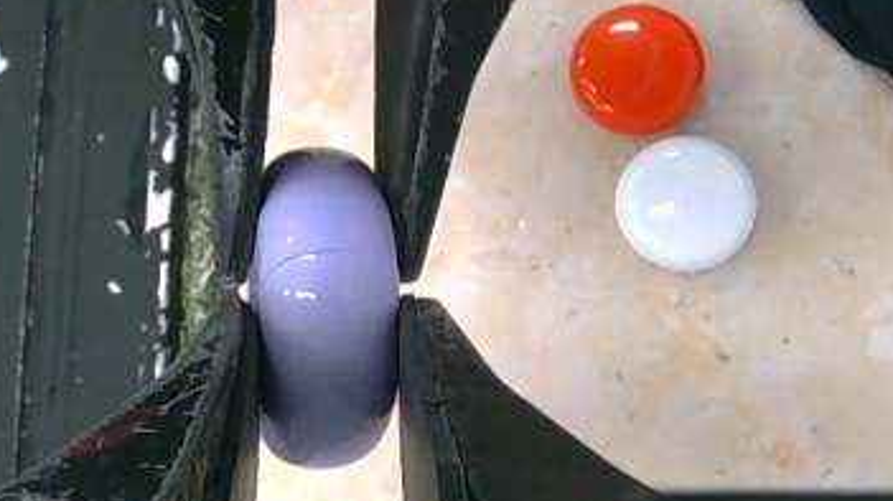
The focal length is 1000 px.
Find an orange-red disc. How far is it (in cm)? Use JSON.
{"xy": [637, 69], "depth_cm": 36.4}
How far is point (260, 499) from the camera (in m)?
0.393
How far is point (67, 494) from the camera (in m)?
0.077
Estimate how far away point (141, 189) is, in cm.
41.9
